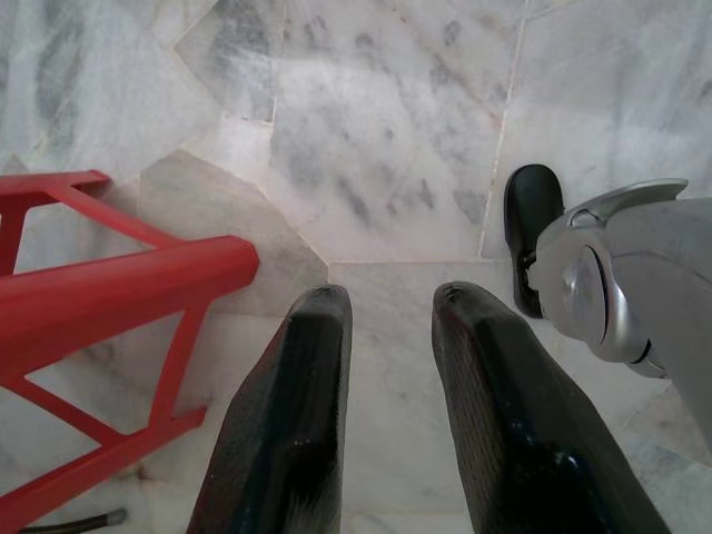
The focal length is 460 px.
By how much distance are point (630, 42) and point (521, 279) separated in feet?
1.041

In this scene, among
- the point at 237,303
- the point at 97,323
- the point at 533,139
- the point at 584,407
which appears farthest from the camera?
the point at 237,303

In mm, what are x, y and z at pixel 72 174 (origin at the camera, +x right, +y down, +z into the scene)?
(-436, -142, 688)

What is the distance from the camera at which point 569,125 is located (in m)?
0.573

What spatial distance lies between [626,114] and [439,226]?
10.56 inches

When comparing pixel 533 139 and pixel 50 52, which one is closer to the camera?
pixel 533 139

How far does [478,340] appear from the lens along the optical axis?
0.073m

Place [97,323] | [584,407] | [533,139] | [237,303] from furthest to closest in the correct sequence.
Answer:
[237,303] > [533,139] > [97,323] > [584,407]

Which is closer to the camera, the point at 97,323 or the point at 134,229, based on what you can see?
the point at 97,323

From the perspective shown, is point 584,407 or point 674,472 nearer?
point 584,407

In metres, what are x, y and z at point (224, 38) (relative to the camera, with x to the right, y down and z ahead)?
(-0.195, -0.333, 0.654)

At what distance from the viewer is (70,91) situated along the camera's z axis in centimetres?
72.7

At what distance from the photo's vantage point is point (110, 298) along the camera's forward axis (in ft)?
1.442

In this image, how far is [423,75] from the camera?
59.8 cm

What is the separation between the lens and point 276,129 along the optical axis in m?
0.655

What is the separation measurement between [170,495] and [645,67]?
100.4 cm

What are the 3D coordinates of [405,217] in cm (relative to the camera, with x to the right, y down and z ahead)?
(6.6, -6.9, 63.1)

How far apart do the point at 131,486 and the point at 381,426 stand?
1.702 feet

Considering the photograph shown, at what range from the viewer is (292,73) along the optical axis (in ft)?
2.092

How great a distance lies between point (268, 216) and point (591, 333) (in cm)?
51.2

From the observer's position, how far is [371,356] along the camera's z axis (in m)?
0.671

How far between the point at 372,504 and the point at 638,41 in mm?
742

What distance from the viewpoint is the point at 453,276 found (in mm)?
628
